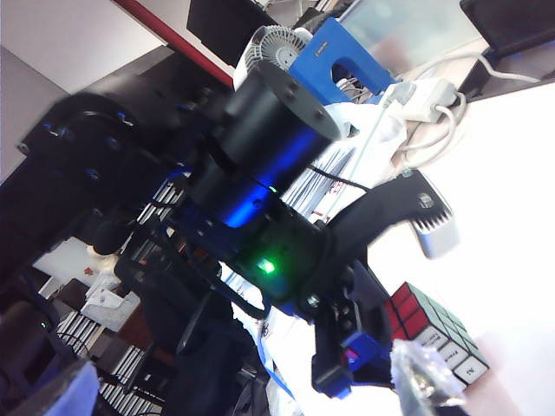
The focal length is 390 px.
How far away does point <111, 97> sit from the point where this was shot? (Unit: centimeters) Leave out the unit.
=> 20.3
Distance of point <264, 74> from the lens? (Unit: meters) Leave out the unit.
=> 0.199
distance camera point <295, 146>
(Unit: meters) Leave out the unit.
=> 0.202
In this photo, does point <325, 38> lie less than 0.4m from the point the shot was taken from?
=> No.
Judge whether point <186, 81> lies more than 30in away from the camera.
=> Yes.
